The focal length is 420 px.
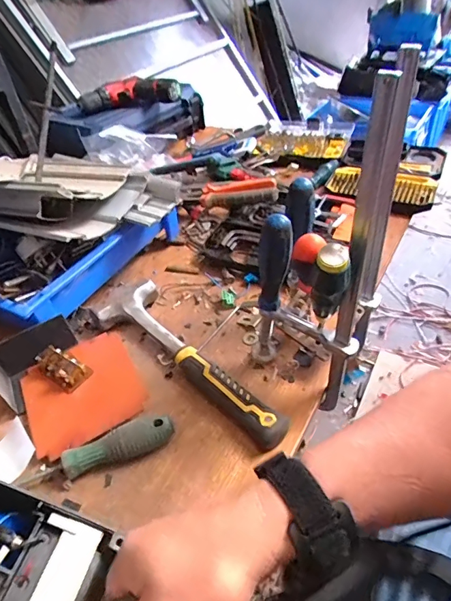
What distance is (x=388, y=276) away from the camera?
5.040 ft

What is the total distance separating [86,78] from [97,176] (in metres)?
1.268

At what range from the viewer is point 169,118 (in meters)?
0.960

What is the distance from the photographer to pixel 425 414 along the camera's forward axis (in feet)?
0.808

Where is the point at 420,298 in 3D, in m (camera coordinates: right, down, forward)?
(0.674, -0.008, 1.470)

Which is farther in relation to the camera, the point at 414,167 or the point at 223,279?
the point at 414,167

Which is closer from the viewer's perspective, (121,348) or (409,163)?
(121,348)

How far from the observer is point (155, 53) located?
1939 mm

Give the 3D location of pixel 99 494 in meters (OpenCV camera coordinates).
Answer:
(-0.121, 0.186, 0.408)

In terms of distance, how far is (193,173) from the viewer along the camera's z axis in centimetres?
83.7

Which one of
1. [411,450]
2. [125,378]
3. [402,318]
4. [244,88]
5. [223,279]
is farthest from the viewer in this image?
[244,88]

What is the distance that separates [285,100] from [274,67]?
21.1cm

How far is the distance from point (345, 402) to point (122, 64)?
5.128 feet

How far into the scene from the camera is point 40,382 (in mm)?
506

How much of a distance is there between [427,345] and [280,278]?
43.04 inches

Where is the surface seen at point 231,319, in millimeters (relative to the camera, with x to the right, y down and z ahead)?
(9, 26, 564)

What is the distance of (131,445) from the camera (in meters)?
0.418

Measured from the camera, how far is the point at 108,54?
1679mm

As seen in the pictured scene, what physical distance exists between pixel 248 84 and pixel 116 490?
84.79 inches

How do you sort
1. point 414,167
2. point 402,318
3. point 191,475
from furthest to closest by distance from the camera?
point 402,318
point 414,167
point 191,475

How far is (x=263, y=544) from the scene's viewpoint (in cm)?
22.2

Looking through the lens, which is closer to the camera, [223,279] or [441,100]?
[223,279]

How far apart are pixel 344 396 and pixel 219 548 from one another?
3.573 feet
